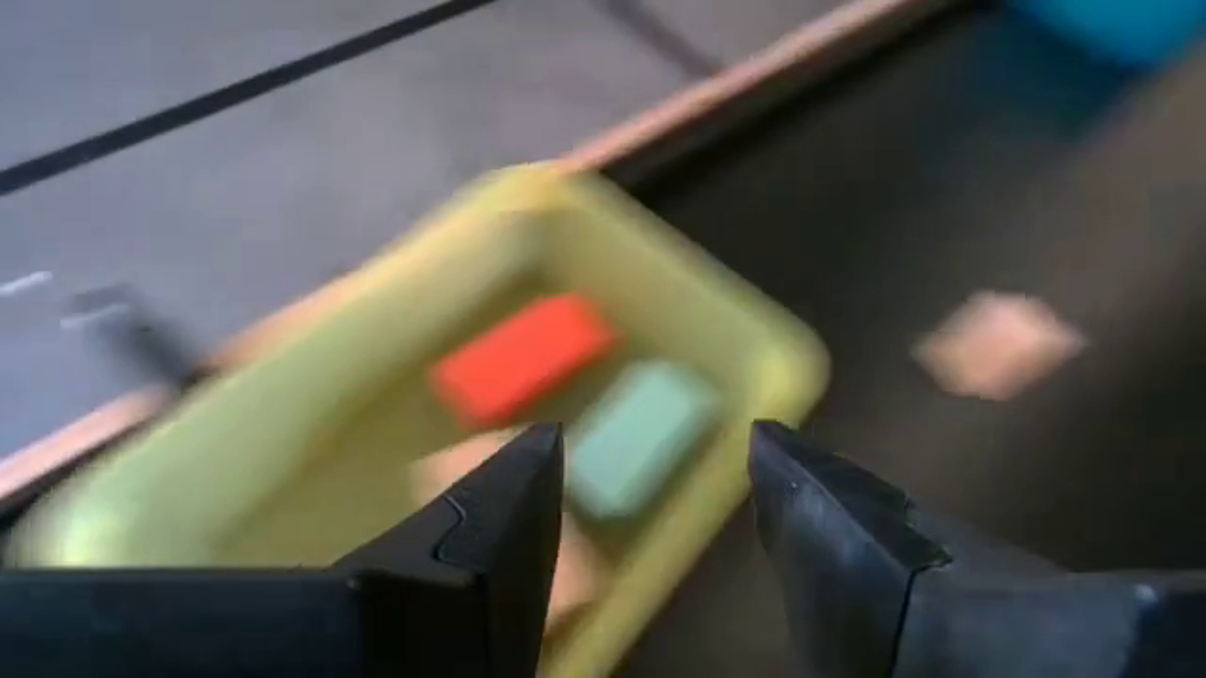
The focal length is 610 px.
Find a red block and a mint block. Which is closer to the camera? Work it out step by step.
Red block: pixel (524, 356), depth ≈ 22.9 cm
Mint block: pixel (641, 439), depth ≈ 20.6 cm
Compare the depths: 20.6 < 22.9
Closer: mint block
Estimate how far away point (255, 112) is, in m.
1.10
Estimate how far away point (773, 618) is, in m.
0.21
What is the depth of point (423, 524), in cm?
6.7
